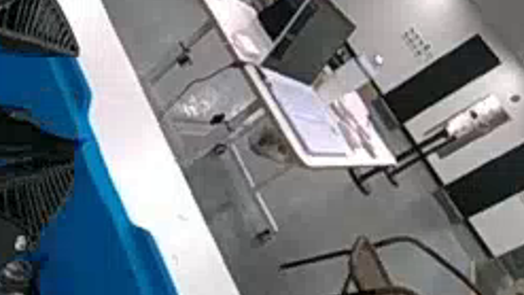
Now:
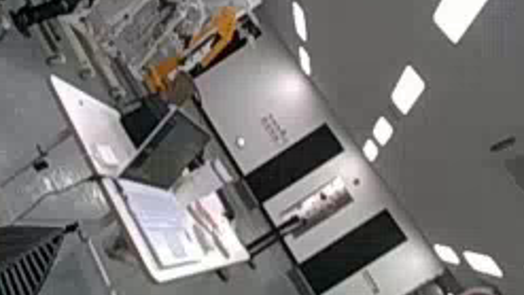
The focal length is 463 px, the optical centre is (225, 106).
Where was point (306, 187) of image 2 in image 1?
[454, 105]
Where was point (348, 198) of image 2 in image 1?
[505, 117]
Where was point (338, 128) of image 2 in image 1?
[493, 39]
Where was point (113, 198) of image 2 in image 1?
[257, 83]
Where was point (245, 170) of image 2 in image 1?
[383, 89]
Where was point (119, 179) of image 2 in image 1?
[261, 67]
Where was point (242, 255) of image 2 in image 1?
[390, 159]
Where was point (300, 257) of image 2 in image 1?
[446, 179]
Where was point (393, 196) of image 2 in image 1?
out of view
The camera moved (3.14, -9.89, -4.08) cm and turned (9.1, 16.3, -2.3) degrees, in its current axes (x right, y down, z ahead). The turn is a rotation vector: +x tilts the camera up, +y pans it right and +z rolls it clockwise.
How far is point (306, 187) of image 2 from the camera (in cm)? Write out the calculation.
Same point in image 1: (454, 105)
Lens distortion: small
Corrected for the turn = (454, 105) rotated by (-9.1, -16.3, 2.3) degrees = (307, 182)
Disparity in y = 182 - 187 = -5 px, too small to triangulate
Depth by eye ≈ 823.8 cm
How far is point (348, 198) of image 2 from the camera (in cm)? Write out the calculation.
Same point in image 1: (505, 117)
Lens distortion: small
Corrected for the turn = (505, 117) rotated by (-9.1, -16.3, 2.3) degrees = (349, 194)
Disparity in y = 194 - 198 = -4 px, too small to triangulate
Depth by eye ≈ 832.8 cm
